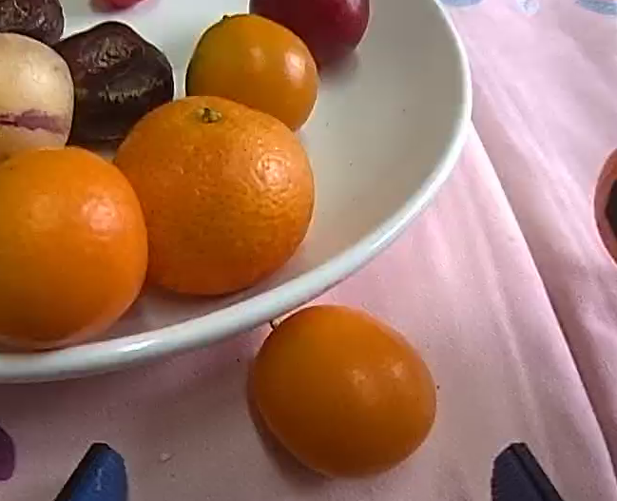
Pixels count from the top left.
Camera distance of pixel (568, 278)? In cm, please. ~17.5 cm.
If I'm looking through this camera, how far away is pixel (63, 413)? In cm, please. ~12.5 cm.
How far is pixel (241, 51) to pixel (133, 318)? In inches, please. ~3.0 in.
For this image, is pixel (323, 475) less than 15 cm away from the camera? Yes.
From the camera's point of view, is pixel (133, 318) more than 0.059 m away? Yes.
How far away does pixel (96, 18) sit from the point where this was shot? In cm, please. ~20.6 cm.
